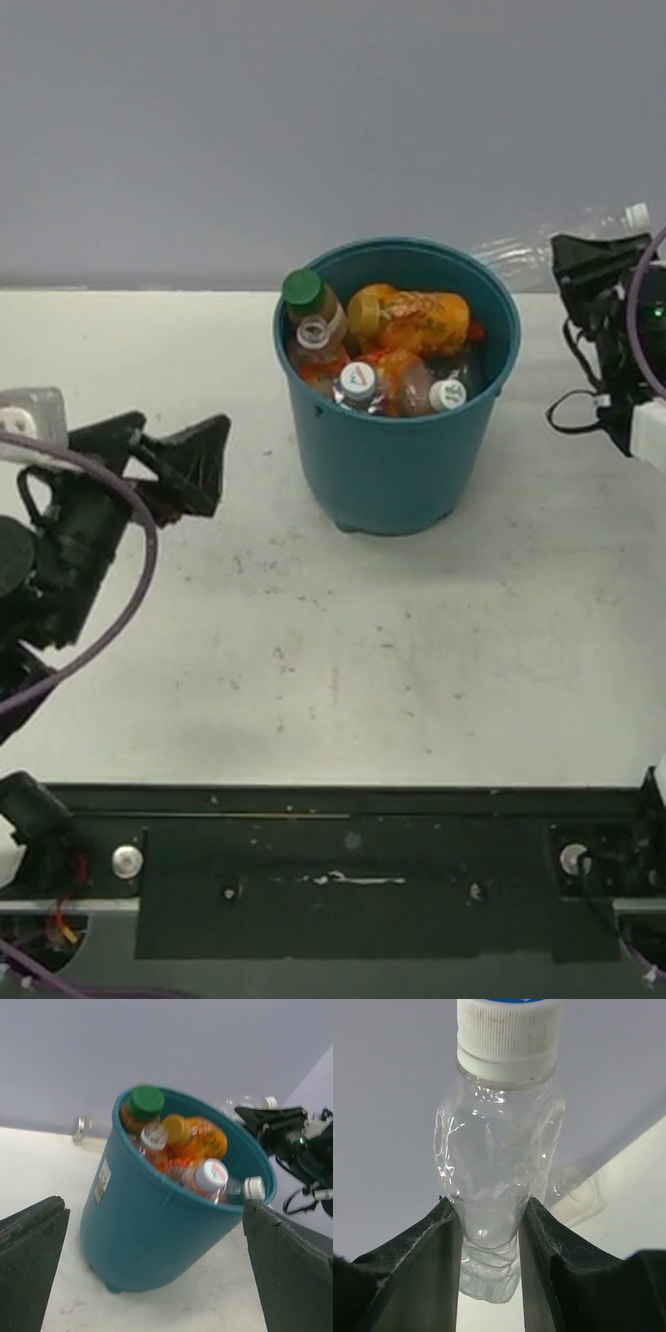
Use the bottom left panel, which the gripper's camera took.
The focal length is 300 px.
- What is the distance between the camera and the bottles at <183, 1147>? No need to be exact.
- 40 cm
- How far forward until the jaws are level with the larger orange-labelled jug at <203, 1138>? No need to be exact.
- 21 cm
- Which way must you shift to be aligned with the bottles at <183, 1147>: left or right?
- Right
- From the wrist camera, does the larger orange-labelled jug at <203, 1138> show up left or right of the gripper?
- Right
